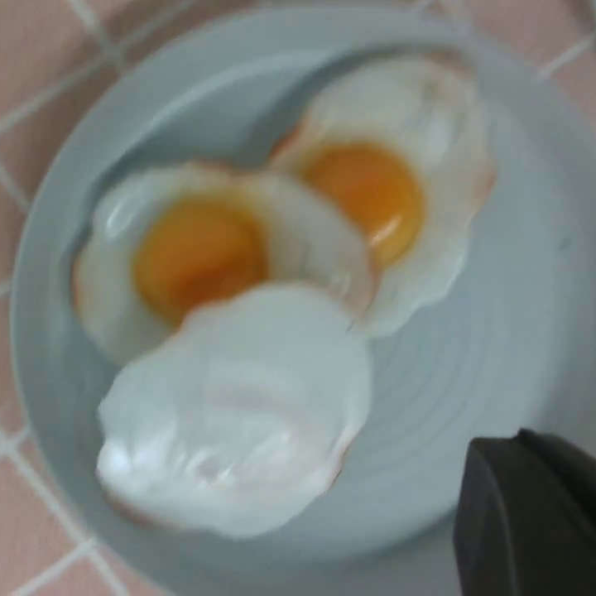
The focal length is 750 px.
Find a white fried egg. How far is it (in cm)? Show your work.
Position in the image: (386, 143)
Opposite edges: (347, 74), (460, 271)
Size in the image = √((460 − 347)² + (271 − 74)²) = 227 px
Physical size ≈ 6.8 cm
Depth = focal length × physical size ÷ size in the image = 750 × 6.8 ÷ 227 = 22.5 cm
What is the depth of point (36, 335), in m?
0.224
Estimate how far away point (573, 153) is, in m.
0.244
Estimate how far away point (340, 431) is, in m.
0.190
